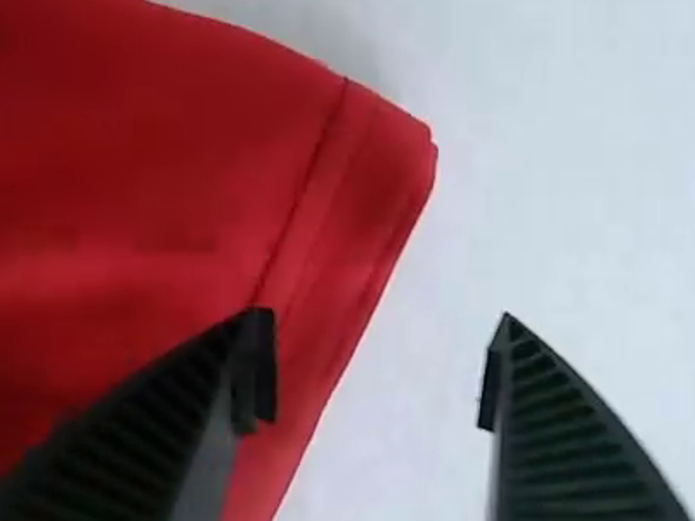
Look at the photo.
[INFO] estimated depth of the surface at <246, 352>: 11.9 cm
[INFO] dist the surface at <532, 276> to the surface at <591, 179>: 2.4 cm
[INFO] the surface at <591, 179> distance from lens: 16.3 cm
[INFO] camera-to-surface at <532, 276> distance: 17.0 cm
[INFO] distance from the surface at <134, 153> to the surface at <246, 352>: 4.4 cm
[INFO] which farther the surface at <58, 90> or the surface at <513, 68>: the surface at <513, 68>
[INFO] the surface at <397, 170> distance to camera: 14.4 cm
